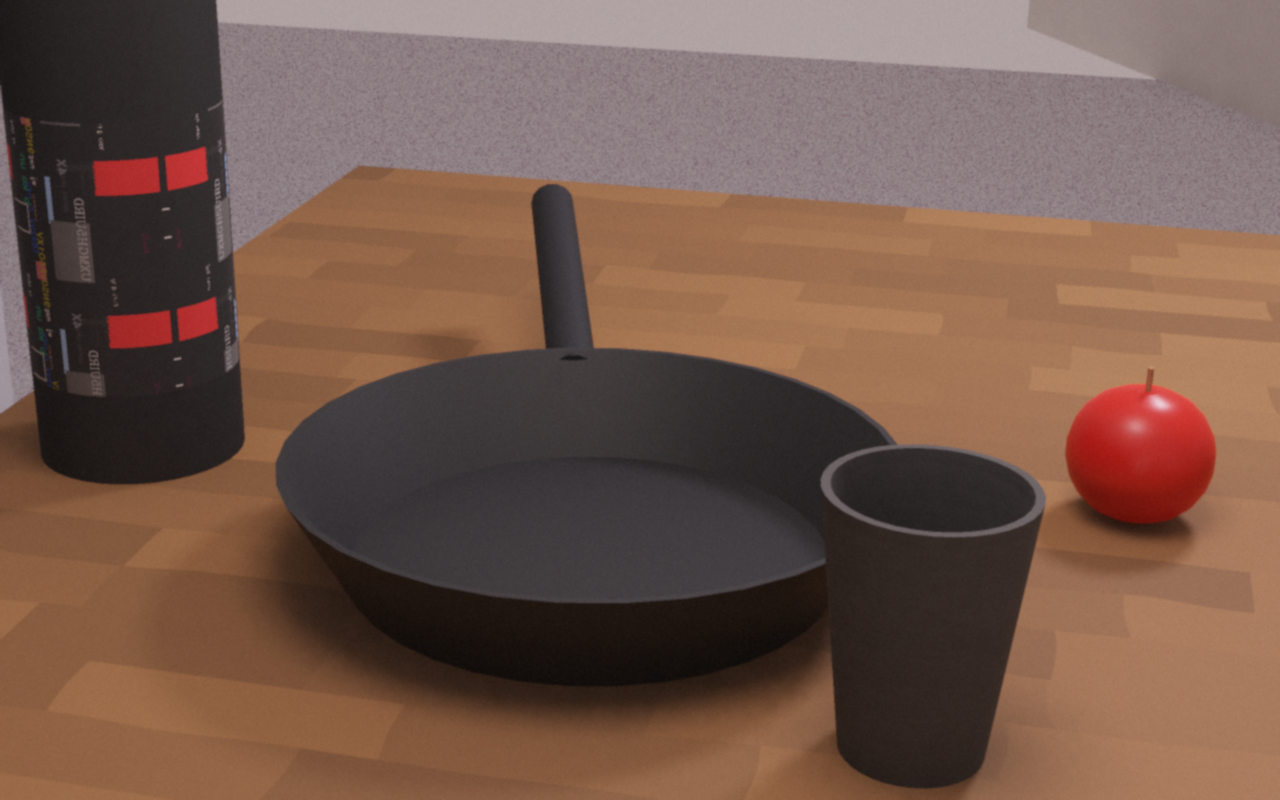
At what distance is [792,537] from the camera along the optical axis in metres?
0.737

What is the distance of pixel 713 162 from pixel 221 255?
322.5 centimetres

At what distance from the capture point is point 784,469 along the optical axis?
30.49 inches

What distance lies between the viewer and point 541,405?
2.654 ft

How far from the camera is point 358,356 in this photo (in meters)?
0.931

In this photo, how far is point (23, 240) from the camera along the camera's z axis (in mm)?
759

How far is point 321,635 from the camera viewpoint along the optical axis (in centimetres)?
66.4

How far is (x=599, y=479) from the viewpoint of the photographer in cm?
78.6

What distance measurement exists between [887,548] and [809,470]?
0.220 m

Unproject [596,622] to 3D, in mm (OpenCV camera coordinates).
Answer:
(-14, 73, 605)

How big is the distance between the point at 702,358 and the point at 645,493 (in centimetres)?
7.1

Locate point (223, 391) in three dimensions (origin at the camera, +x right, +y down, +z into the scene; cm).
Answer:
(-17.9, -0.4, 79.5)

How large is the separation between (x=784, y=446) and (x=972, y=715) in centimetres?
22.4

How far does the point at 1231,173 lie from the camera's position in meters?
3.952

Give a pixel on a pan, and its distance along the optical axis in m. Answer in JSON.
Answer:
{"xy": [576, 499], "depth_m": 0.767}

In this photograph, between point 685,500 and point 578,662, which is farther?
point 685,500

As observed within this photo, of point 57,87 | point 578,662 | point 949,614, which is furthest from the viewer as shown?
point 57,87

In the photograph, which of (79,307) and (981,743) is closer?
(981,743)
